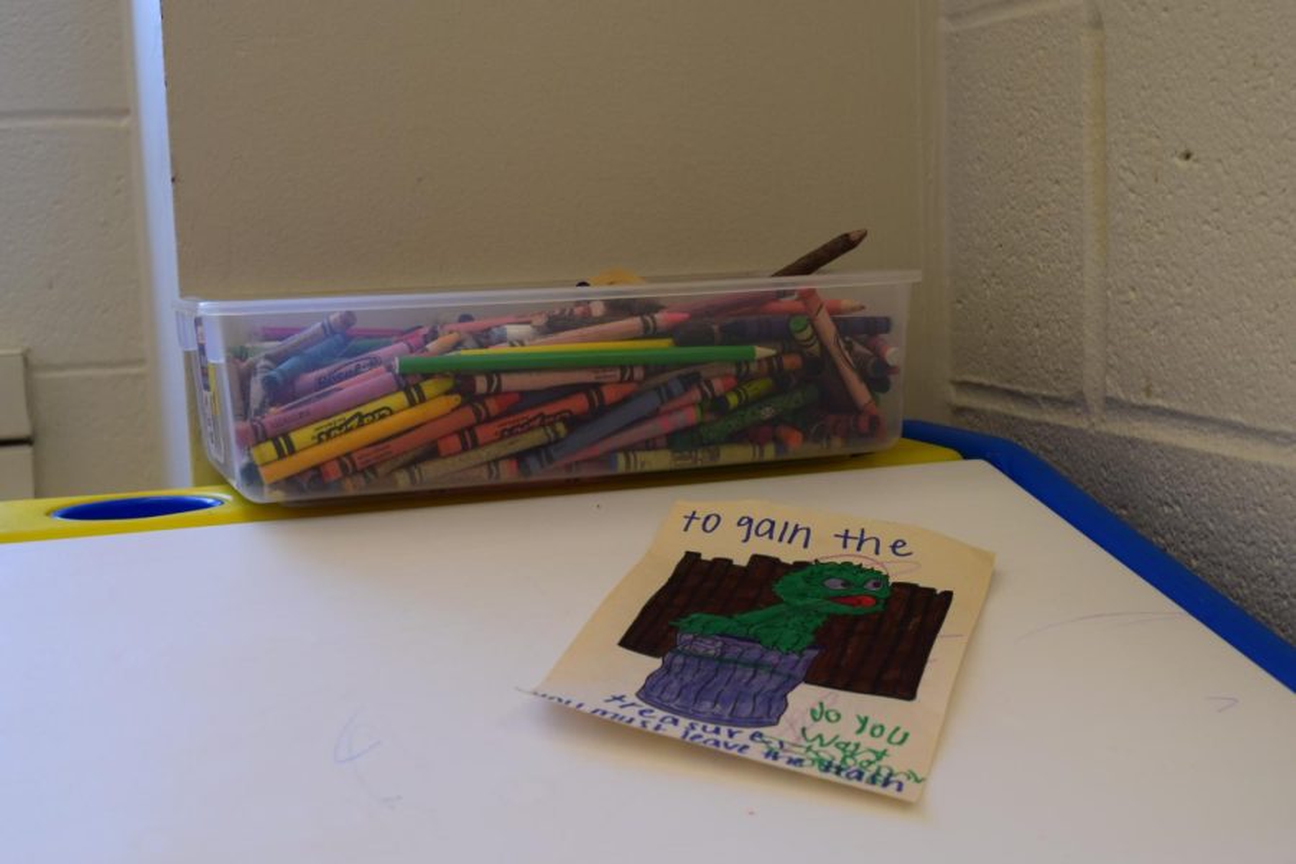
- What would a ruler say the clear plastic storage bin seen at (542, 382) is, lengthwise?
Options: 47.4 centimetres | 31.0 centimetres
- 31.0 centimetres
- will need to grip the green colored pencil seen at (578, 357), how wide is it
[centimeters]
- 0.6 centimetres
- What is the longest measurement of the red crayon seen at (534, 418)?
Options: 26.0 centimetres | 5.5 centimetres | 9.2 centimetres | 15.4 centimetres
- 9.2 centimetres
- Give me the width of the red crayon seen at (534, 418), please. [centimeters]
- 0.8 centimetres
